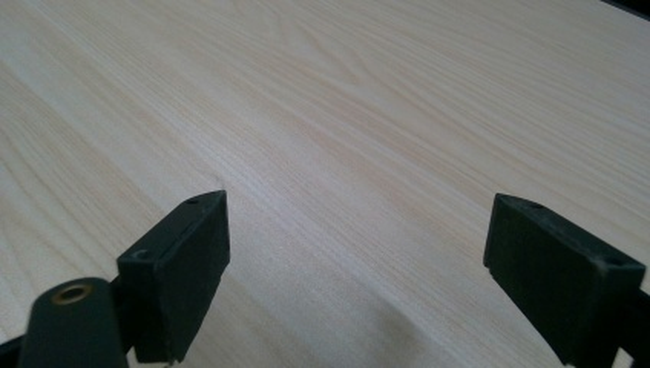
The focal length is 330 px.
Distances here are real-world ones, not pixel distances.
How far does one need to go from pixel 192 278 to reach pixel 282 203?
7.2 centimetres

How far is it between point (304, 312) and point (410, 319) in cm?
3.9

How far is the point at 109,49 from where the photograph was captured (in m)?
0.183

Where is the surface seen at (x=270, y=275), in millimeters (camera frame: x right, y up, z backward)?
(-20, -34, -123)

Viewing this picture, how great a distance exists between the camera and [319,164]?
0.522 ft

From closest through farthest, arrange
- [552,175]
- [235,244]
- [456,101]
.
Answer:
[235,244] → [552,175] → [456,101]

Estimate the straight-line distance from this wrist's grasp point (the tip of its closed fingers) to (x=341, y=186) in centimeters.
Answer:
4.1

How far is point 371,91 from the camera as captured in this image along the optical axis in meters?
0.201

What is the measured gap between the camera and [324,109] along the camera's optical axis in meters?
0.183

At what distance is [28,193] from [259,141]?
0.092 m

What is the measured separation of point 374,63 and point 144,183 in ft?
0.514

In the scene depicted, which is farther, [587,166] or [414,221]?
[587,166]

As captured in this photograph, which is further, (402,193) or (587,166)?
(587,166)

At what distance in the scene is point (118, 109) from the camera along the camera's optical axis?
158 millimetres

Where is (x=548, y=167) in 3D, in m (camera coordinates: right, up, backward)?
(0.126, 0.009, -0.187)

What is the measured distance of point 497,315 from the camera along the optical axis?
0.129 metres

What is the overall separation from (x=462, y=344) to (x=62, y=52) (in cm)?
23.5

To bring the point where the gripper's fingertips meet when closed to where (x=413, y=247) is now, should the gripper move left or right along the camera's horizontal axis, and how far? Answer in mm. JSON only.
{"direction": "right", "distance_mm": 29}

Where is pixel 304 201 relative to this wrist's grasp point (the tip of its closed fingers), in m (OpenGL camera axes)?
(-0.018, -0.001, -0.033)

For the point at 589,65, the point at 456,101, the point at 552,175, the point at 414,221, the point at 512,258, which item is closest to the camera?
the point at 512,258

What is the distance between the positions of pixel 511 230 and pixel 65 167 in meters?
0.163

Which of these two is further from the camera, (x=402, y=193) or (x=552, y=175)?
(x=552, y=175)

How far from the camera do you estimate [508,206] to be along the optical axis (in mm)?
86

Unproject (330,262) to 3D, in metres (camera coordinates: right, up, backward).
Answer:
(0.002, -0.031, -0.130)

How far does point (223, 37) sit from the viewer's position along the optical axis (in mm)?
207

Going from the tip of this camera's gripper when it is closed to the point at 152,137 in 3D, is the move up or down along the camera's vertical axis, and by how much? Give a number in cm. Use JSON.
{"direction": "up", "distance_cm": 2.8}

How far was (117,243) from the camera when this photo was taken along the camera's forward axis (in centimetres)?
12.1
